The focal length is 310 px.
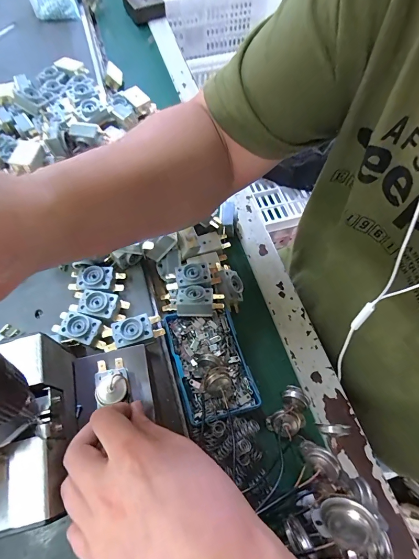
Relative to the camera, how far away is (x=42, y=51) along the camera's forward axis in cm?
63.6

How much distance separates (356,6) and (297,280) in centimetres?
27.8

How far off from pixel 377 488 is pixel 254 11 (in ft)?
4.87

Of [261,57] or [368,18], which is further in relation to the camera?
[261,57]

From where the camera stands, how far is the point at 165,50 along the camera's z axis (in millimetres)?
676

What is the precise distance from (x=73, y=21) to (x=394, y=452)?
860 mm

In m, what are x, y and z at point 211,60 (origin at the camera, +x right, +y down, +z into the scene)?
(0.004, -0.571, 0.864)

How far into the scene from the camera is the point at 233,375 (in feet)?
1.01

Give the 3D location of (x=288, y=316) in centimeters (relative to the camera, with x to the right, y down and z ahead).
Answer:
(9.1, 4.4, 35.7)

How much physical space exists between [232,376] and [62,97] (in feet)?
1.51

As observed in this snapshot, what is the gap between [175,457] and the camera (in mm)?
174

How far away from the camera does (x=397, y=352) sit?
0.28 meters

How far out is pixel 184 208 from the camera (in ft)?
0.80

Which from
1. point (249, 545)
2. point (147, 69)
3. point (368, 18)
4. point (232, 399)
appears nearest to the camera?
point (249, 545)

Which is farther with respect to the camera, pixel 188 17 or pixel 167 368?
pixel 188 17

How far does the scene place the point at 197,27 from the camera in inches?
44.66

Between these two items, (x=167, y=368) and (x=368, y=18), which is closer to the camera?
(x=368, y=18)

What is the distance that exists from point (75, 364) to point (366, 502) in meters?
0.25

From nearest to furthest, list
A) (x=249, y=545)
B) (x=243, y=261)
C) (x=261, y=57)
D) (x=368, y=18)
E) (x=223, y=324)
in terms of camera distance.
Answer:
(x=249, y=545) < (x=368, y=18) < (x=261, y=57) < (x=223, y=324) < (x=243, y=261)

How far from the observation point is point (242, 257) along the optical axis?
392 millimetres

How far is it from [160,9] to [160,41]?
0.07 metres

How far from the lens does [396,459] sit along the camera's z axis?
0.32 m

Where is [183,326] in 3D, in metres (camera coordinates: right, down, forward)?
(-0.029, 0.052, 0.331)
